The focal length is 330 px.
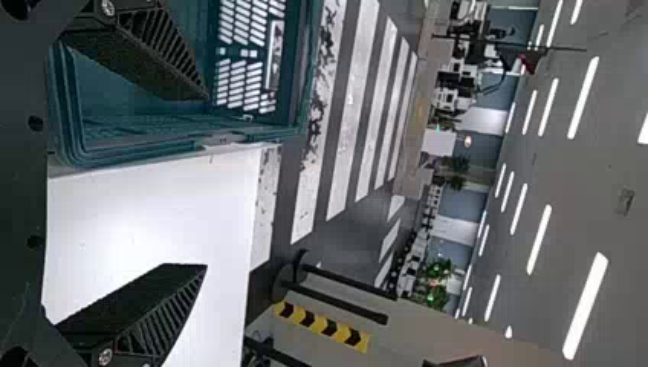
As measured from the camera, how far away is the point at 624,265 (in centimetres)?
298.8

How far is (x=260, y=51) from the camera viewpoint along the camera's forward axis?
1.441 ft

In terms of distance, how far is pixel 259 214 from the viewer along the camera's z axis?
2.16m

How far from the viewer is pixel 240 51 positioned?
453mm

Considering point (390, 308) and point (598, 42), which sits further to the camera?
point (598, 42)

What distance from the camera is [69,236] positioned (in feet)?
1.16

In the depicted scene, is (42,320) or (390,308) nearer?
(42,320)

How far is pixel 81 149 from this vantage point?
189 millimetres

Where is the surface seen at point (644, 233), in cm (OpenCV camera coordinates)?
(275.9, 44.3, 283.8)

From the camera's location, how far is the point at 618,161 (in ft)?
11.72

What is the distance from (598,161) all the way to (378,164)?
2.74m

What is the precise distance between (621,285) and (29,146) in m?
4.09

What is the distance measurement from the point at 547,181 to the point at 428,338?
16.159 feet

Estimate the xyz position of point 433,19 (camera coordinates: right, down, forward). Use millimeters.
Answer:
(1921, -2873, 5804)

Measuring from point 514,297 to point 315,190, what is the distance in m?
5.40

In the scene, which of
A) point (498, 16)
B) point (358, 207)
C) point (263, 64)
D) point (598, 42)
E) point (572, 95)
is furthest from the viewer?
point (498, 16)

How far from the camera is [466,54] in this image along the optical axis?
8629 mm

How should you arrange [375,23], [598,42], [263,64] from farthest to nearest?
[598,42] > [375,23] > [263,64]

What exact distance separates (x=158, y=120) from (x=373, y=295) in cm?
302.5

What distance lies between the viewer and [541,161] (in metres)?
6.76

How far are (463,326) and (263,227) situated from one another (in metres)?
1.93

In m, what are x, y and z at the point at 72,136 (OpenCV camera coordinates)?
(-0.141, -0.025, 0.183)

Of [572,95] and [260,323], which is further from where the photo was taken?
[572,95]
